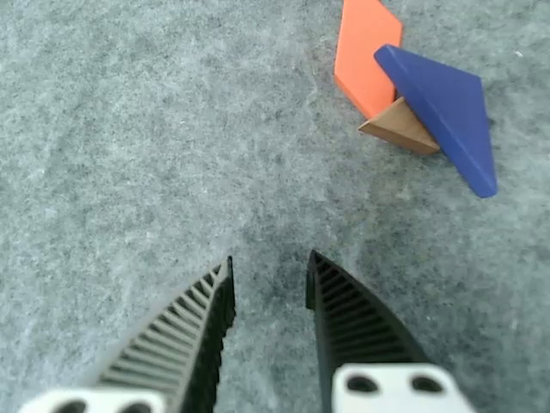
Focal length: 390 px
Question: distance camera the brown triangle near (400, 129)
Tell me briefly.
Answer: Close to 143 mm.

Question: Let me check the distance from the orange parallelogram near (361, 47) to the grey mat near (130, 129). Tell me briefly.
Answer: 98 mm or so.

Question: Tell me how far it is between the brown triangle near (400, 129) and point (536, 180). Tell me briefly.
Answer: I get 53 mm.

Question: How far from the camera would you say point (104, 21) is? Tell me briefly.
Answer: 167 mm from the camera.

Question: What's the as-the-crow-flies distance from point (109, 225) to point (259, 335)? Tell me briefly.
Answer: Looks like 72 mm.

